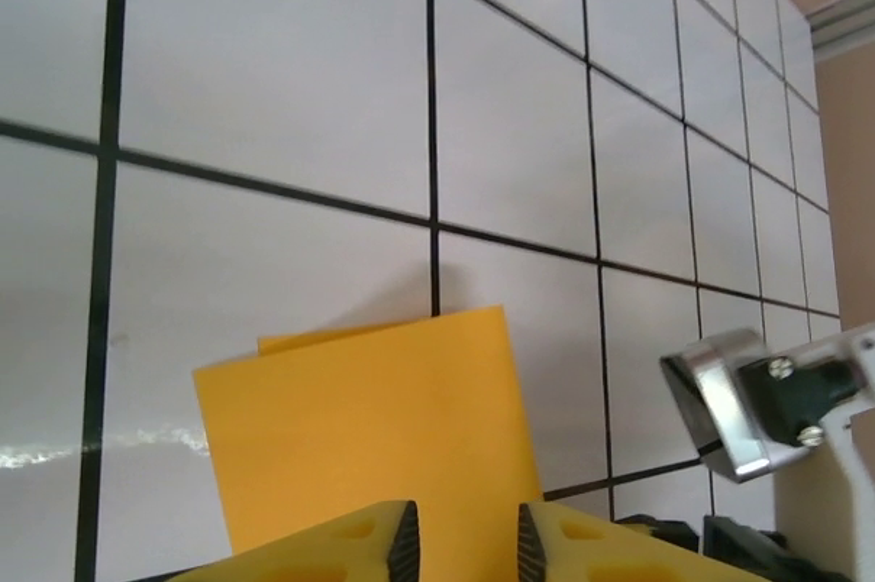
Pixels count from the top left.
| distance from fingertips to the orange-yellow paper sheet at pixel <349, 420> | 81mm |
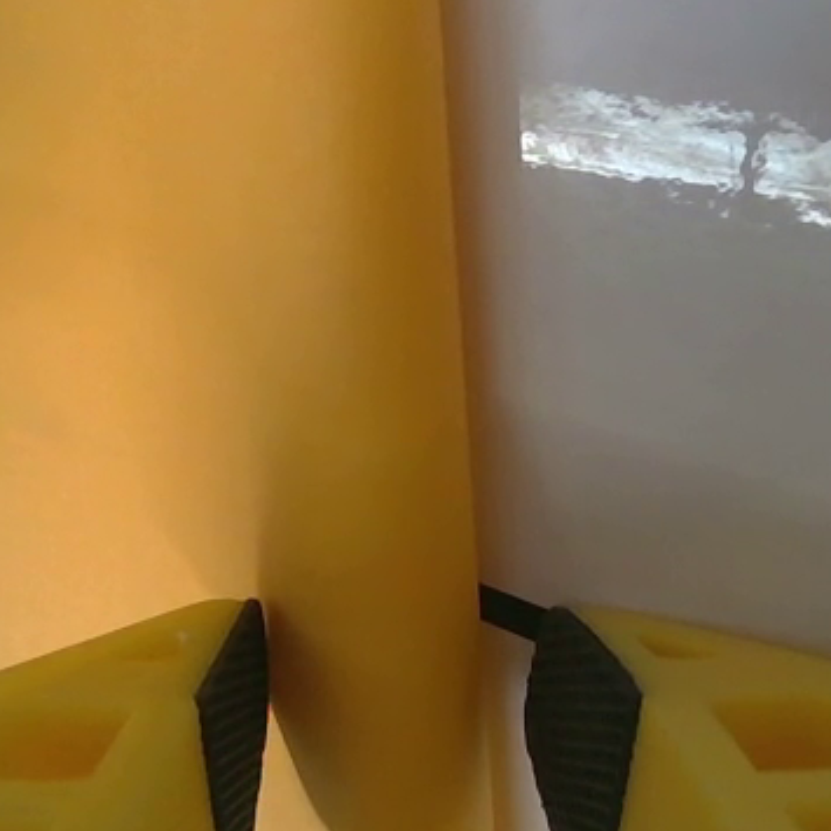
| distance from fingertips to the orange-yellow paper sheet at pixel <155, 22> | 67mm |
